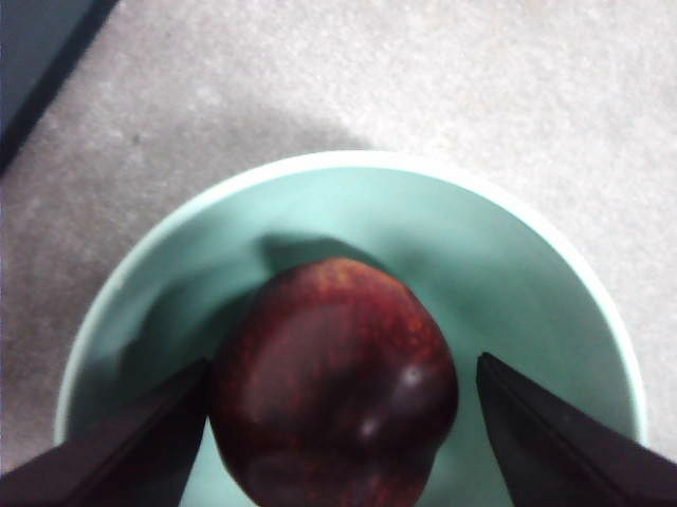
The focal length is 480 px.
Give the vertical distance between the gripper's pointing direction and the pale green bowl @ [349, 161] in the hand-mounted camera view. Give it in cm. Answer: Up by 5.4 centimetres.
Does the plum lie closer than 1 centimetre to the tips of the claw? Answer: Nope.
